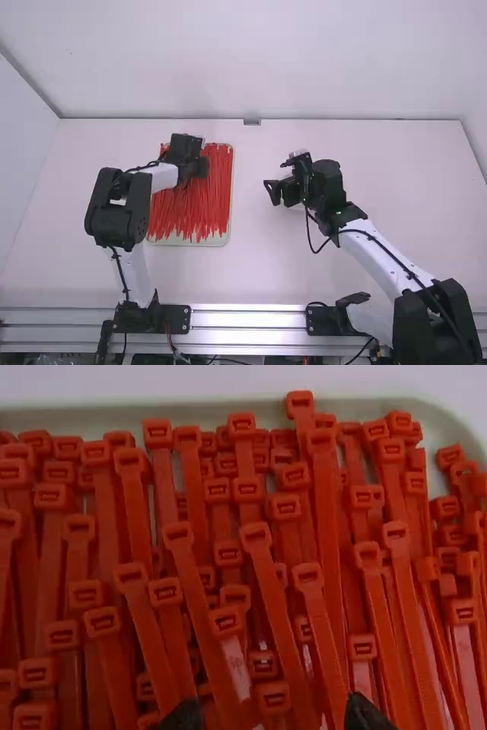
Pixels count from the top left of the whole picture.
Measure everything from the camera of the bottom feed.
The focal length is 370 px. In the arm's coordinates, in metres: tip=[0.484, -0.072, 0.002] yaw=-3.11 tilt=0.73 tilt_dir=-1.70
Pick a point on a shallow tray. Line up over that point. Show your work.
Shallow tray: at (85, 414)
Where the gripper would land: (269, 711)
Gap right in the picture ~ -0.062 m
Gap up in the picture ~ 0.093 m
Picture right, in the arm's axes = (cos(yaw), sin(yaw)) = (cos(-3.11), sin(-3.11)) = (-1.000, -0.032)
Picture up, in the arm's axes = (-sin(yaw), cos(yaw)) = (0.032, -1.000)
Move = gap right * picture right + gap up * picture up = -0.062 * (-1.000, -0.032) + 0.093 * (0.032, -1.000) = (0.065, -0.091) m
Goal = tip + move = (0.484, -0.072) + (0.065, -0.091) = (0.549, -0.163) m
Distance to move = sqrt(0.065**2 + (-0.091)**2) = 0.112 m
Already lined up (within 0.02 m)? 0.112 >= 0.02, so no
